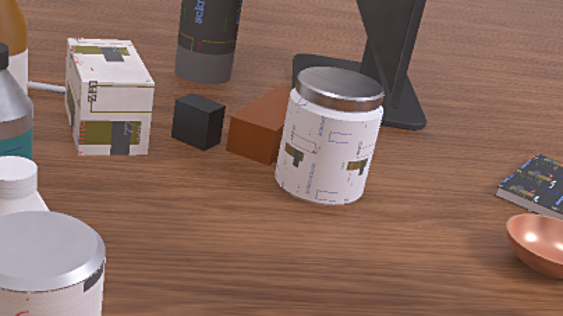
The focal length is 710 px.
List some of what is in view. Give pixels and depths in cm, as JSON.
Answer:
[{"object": "bowl", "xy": [555, 247], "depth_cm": 66.5}, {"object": "block", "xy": [198, 121], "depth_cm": 72.2}]

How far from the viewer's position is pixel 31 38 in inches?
37.49

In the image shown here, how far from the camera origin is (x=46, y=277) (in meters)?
0.310

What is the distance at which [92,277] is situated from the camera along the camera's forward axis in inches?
12.86

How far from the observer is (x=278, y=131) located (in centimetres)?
71.7

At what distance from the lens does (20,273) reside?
309mm

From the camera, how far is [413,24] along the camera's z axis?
0.654 m
